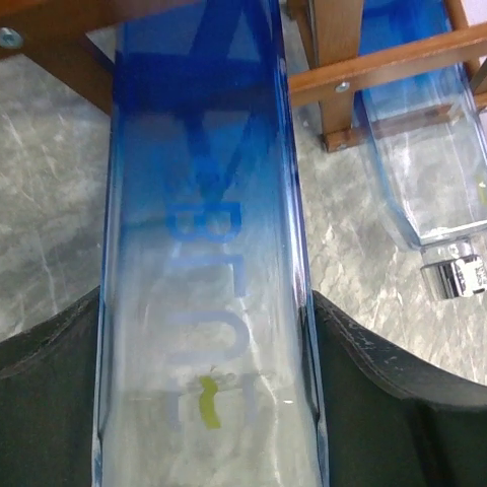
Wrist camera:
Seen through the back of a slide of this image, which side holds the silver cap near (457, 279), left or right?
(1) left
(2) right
(1)
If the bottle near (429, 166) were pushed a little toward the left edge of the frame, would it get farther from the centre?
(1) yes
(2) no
(2)
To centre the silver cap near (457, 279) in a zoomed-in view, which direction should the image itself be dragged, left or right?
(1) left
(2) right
(1)
